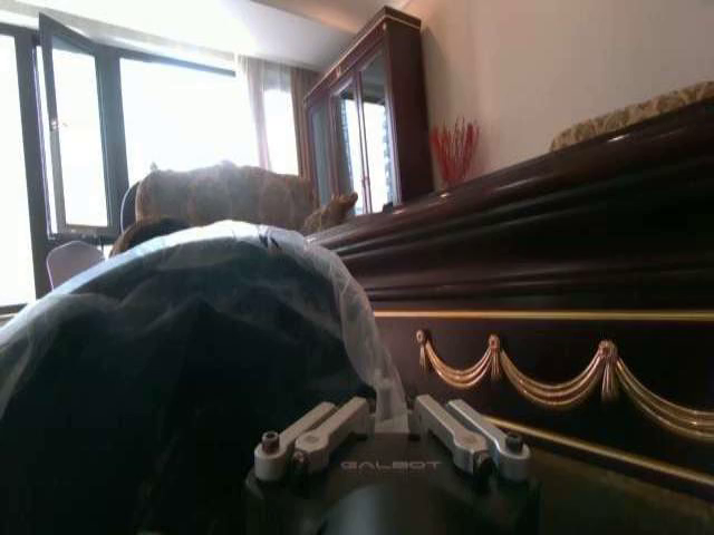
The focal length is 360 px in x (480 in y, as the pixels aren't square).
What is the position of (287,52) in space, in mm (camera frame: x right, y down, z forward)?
(-737, -1732, 3783)

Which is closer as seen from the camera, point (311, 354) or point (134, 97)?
point (311, 354)

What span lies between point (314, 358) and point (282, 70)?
439.2 centimetres

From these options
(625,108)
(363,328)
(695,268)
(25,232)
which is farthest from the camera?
(25,232)

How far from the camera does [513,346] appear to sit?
1.262 feet

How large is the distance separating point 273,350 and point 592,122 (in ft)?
7.06

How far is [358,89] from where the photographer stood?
331.9 centimetres

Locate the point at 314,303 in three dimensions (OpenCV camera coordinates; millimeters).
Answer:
(-30, 14, 244)

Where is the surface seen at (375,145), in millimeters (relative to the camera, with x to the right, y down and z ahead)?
(152, -866, 3253)

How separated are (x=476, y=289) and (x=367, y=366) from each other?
242 millimetres

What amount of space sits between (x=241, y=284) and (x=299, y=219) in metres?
1.93

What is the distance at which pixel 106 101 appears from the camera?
131.88 inches

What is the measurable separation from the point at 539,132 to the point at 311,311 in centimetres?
250.3

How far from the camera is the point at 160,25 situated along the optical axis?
3200mm

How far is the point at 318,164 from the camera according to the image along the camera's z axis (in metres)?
4.07

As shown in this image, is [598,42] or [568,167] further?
[598,42]

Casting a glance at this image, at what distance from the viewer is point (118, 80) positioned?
346.1cm

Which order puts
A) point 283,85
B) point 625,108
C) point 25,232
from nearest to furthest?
1. point 625,108
2. point 25,232
3. point 283,85

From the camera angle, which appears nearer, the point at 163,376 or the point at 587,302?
the point at 163,376

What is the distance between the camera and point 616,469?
31.3 centimetres

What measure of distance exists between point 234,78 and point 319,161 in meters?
1.15

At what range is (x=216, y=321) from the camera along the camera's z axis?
0.800 ft

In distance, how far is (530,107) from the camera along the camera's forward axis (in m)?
2.37
